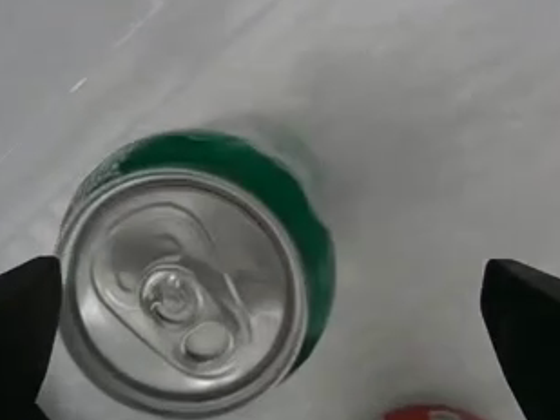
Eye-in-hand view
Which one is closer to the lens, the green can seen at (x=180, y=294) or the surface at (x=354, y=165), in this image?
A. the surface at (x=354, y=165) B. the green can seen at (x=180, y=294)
B.
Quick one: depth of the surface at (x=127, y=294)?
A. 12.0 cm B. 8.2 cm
A.
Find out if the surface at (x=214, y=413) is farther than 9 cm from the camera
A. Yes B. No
A.
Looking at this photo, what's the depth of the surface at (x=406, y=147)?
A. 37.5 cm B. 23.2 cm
B.
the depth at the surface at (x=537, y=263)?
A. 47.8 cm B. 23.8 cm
B.
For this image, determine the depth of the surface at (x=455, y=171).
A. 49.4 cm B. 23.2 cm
B.
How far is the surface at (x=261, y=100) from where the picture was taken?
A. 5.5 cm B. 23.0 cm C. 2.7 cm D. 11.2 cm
B.
